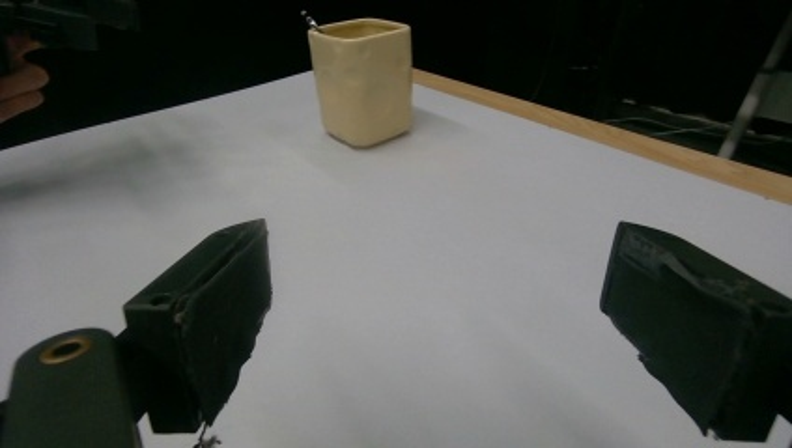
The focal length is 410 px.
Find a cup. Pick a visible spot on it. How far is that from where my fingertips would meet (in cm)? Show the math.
Where the fingertips would meet: at (427, 247), depth ≈ 11.2 cm
Cup: at (363, 79), depth ≈ 37.9 cm
Ahead = object depth - fingertip depth = 37.9 - 11.2 = 26.7 cm
Right of the fingertips ≈ -3.9 cm
Down from the fingertips ≈ -14.2 cm
Total distance = √(ahead² + right² + down²) = √(26.7² + (-3.9)² + (-14.2)²) = 30.5 cm
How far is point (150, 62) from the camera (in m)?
0.628
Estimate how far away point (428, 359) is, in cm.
22.3
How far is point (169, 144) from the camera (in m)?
0.462
